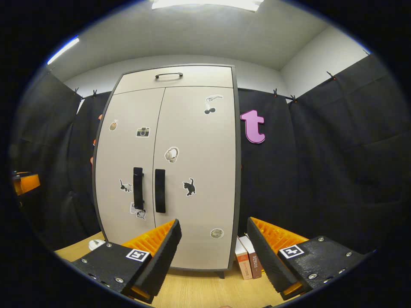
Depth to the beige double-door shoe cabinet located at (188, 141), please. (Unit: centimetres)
It's about 42.8 centimetres away.
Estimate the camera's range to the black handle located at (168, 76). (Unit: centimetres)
The camera is 48.7 centimetres from the black handle located at (168, 76).
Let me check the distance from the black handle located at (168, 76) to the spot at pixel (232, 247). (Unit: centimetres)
Close to 79.8 centimetres.
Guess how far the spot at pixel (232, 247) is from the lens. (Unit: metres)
Around 0.361 metres.
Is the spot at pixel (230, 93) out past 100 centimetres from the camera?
No.
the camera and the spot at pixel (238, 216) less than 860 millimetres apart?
Yes.
